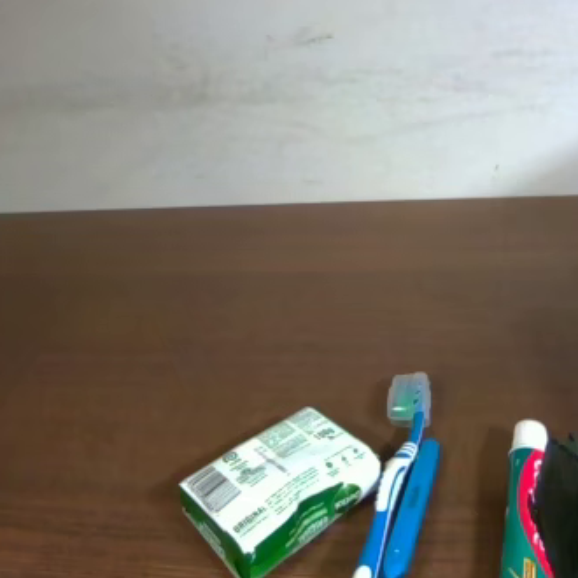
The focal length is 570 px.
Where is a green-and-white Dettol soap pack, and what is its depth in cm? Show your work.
Location: (274, 491)
Edge pixels: (208, 540), (346, 433)
Size in the image = √((346 − 208)² + (540 − 433)²) = 175 px
Physical size ≈ 8.4 cm
Depth = focal length × physical size ÷ size in the image = 570 × 8.4 ÷ 175 = 27.4 cm
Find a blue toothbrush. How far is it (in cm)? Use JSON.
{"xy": [410, 391], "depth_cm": 33.4}
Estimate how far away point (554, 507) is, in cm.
9.0
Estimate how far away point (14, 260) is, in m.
0.57
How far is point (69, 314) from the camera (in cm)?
47.3
